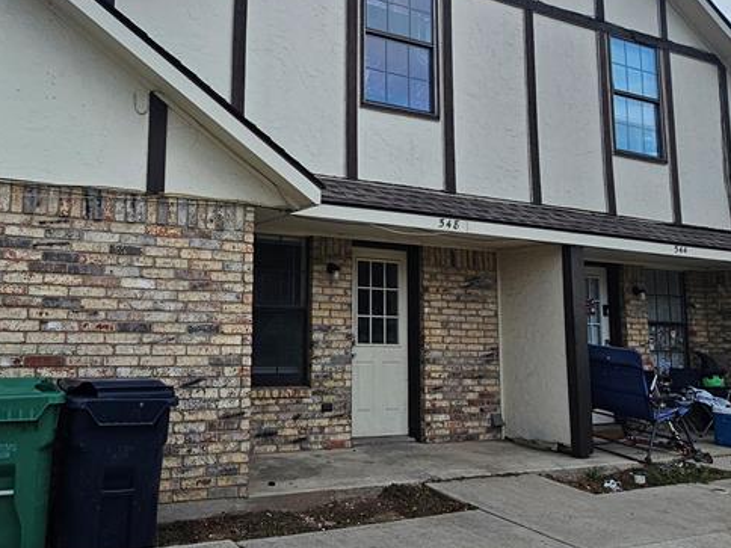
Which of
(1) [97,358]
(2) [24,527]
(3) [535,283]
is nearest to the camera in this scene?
(2) [24,527]

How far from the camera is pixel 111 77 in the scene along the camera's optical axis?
446cm

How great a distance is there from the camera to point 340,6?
277 inches

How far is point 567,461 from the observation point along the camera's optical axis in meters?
7.73

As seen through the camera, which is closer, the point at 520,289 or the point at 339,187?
the point at 339,187

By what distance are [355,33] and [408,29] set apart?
87cm

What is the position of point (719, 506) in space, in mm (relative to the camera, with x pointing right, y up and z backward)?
(2940, -1971, -6409)

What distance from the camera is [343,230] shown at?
23.1 feet

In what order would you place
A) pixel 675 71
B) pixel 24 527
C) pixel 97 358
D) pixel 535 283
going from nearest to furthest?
1. pixel 24 527
2. pixel 97 358
3. pixel 535 283
4. pixel 675 71

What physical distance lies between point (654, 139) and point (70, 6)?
28.0 ft

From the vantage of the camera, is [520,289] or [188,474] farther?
[520,289]

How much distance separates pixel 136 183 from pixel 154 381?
1.55 meters

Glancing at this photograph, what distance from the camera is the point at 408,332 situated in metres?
8.16

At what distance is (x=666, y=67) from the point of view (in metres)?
10.3

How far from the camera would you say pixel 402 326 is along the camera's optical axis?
8.13m

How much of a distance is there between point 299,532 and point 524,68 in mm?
6449

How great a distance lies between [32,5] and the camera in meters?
4.16

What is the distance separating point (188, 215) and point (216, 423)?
1.67 meters

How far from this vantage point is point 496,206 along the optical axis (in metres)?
7.80

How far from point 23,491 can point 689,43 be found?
11057 millimetres

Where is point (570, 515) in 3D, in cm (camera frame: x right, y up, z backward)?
(155, -191, -569)

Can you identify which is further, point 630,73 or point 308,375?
point 630,73

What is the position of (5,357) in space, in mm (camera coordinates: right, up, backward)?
(-2529, -593, -4060)
